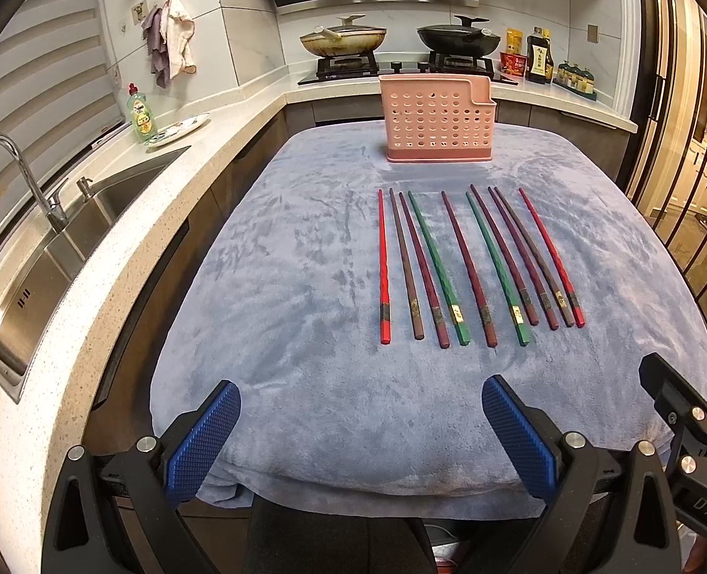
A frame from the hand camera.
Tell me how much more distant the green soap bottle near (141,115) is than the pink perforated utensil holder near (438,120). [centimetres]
26.5 centimetres
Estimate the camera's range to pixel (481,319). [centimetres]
24.7 centimetres
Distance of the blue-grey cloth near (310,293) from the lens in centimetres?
29.3 centimetres
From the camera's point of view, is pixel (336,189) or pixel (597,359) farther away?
pixel (336,189)
